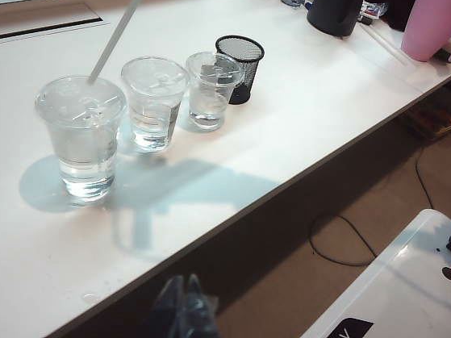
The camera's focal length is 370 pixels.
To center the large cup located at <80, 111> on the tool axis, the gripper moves 14.9 cm left and 8.4 cm down.
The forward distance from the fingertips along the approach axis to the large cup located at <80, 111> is 30.6 cm.
